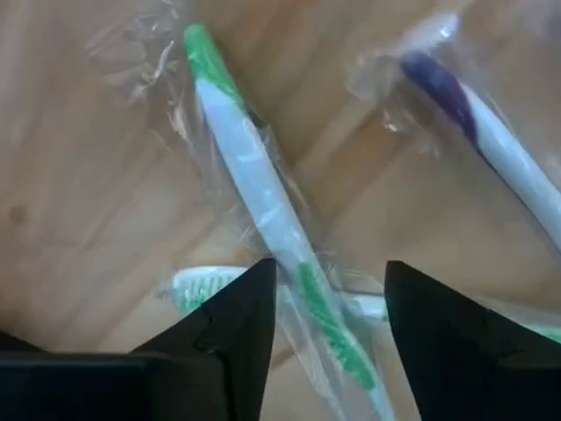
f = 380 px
Query: Guess how far the spot at pixel (264,174) is from the lens.
Result: roughly 9.4 cm
Query: How much farther from the viewer is the spot at pixel (189,244) than the spot at pixel (485,325)?
Result: roughly 4.5 cm
Query: Does the gap between the lens and the spot at pixel (483,288) exceed 26 cm?
Result: nope
Query: Which one is deeper in the image, the spot at pixel (395,46) or the spot at pixel (376,261)?
Result: the spot at pixel (376,261)
